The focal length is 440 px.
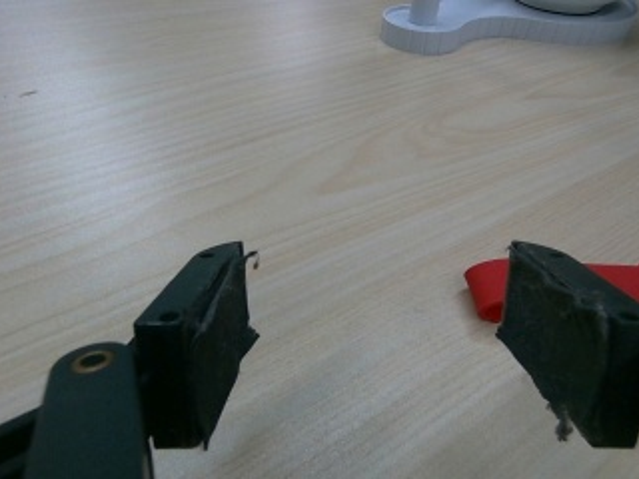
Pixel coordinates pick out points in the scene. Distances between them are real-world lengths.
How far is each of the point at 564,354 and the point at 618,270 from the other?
0.096m

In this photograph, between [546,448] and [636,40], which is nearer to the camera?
[546,448]

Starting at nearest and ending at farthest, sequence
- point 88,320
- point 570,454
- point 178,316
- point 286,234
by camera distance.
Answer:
point 178,316 < point 570,454 < point 88,320 < point 286,234

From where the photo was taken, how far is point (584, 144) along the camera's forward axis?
0.729ft

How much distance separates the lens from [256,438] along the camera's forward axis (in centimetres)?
11.3

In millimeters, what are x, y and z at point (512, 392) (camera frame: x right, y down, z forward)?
(56, 45, 123)

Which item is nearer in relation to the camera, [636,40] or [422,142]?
[422,142]

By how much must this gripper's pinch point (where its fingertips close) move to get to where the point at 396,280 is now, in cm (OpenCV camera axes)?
(1.2, 0.7, 4.0)

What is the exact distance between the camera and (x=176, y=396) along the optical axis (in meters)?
0.068

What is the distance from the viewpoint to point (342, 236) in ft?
0.550

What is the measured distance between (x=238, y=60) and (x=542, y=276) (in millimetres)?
251

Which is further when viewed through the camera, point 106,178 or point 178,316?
point 106,178

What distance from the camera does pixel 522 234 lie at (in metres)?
0.171

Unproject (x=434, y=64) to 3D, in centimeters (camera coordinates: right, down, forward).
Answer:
(7.7, -11.7, 28.6)

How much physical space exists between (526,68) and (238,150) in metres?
0.213

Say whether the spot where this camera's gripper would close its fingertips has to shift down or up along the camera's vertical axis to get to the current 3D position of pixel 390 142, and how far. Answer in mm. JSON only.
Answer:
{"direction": "up", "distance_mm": 56}

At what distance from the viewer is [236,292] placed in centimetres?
8.8

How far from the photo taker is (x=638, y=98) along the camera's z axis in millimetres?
264

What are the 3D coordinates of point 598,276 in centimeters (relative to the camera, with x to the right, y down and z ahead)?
(5.1, 0.7, 7.6)

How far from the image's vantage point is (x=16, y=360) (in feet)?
0.418

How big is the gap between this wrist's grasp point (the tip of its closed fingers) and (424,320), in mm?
39

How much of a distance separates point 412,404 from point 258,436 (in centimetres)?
4.3

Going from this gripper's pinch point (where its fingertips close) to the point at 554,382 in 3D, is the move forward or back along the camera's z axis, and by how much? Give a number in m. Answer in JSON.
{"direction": "back", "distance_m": 0.036}

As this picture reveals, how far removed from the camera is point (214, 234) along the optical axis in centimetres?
16.6

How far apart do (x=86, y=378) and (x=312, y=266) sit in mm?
99

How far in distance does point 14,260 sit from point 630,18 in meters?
0.435

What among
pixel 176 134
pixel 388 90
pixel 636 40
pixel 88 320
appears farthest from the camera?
pixel 636 40
